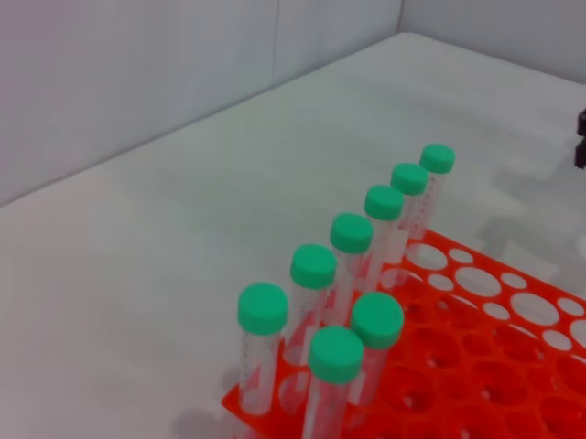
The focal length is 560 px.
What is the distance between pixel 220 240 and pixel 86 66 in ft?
0.600

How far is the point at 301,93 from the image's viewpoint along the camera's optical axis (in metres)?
0.703

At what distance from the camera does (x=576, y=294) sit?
44.7cm

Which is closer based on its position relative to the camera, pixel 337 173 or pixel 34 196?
pixel 34 196

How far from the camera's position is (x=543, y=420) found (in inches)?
11.26

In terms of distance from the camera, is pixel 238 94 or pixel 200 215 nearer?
pixel 200 215

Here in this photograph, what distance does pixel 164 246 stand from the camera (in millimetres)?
435

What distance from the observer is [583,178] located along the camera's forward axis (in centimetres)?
60.7

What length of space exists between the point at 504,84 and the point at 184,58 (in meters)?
0.491

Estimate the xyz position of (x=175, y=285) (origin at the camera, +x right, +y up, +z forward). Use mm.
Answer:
(-80, -46, 402)

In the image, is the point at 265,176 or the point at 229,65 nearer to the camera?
the point at 265,176

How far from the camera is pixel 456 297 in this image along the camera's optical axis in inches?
13.64

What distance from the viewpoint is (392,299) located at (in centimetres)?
22.8

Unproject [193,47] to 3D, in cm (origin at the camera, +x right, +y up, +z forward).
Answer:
(-9.3, 17.6, 56.2)

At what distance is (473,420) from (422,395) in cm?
2.6

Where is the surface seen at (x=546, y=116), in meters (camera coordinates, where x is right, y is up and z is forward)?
(0.339, 0.138, 0.736)

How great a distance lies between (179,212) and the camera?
472 millimetres

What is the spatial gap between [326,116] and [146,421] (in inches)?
17.22

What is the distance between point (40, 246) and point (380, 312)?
0.295 meters

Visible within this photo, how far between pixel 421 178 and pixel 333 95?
410 mm

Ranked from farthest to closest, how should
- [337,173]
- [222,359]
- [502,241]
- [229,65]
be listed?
[229,65], [337,173], [502,241], [222,359]

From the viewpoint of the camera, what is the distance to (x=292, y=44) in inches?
27.99

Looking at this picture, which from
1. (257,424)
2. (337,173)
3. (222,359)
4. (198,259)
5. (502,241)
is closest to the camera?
(257,424)
